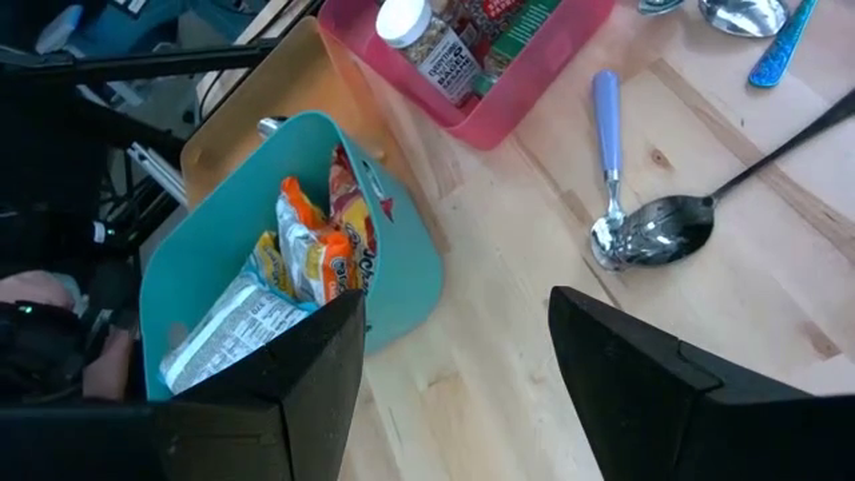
Prompt: What lateral correction lines the TCP up with the blue-handled spoon at 607,120? Measure in cm.
Response: It comes to 12.8 centimeters to the right.

Prompt: Say whether the white-capped jar at 426,39 is less than 50 centimeters from the pincer tips.
Response: Yes

Prompt: left or right of the jaws: the black spoon at 668,230
Response: right

Prompt: Would the gripper still be short of the black spoon at 668,230 after advancing 30 centimeters in the direction it points?
Response: No

Prompt: Depth reading at the blue-handled spoon at 607,120? Measure in cm.
Response: It's roughly 33.3 centimeters from the lens.

